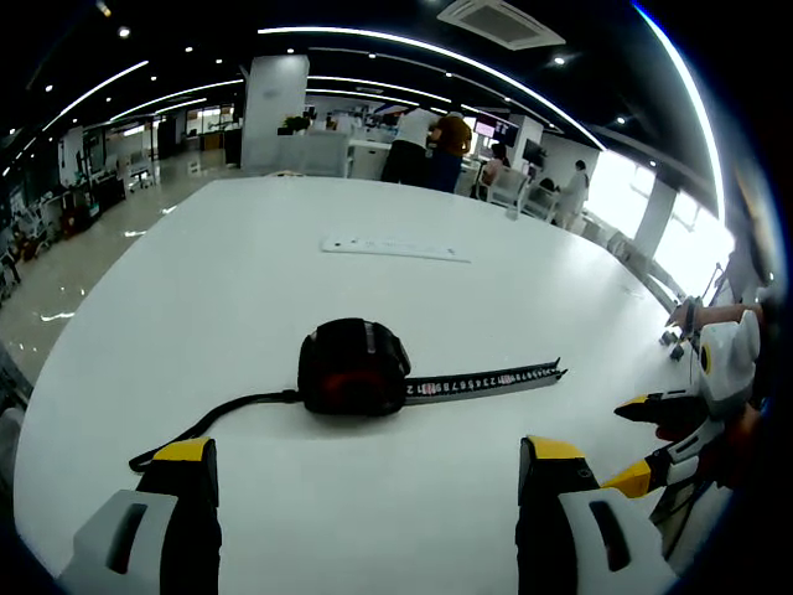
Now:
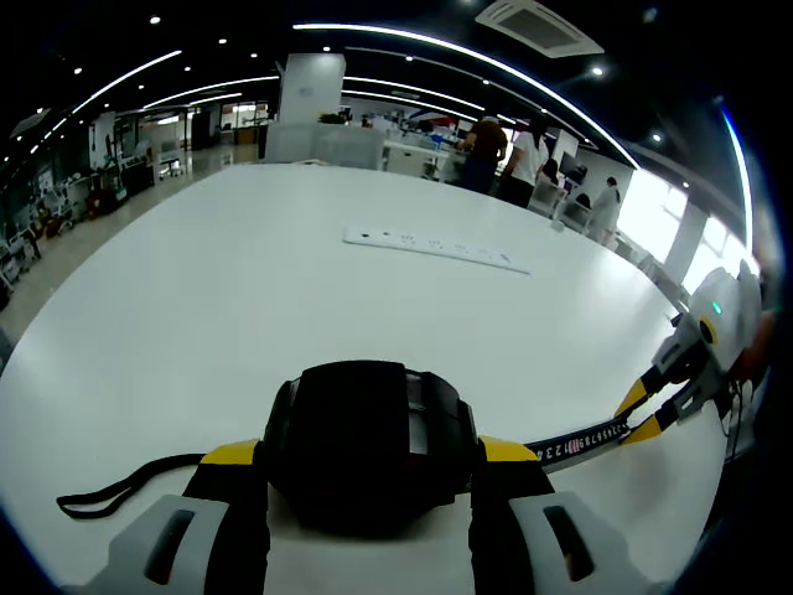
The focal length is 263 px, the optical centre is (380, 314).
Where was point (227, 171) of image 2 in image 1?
[205, 189]
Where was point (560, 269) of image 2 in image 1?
[505, 256]
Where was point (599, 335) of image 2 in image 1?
[534, 307]
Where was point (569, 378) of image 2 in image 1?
[499, 339]
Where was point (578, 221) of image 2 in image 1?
[542, 204]
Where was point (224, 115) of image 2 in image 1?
[190, 121]
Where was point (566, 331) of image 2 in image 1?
[501, 306]
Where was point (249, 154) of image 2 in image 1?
[216, 159]
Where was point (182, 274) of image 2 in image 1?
[202, 285]
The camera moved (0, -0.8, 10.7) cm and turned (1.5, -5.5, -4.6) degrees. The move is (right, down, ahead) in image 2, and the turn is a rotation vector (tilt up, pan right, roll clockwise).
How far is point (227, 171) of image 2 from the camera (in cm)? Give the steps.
In image 1: (205, 189)
Lens distortion: too large to triangulate
Depth ≈ 61.4 cm
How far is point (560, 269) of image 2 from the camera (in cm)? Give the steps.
In image 1: (505, 256)
Lens distortion: too large to triangulate
Depth ≈ 44.2 cm
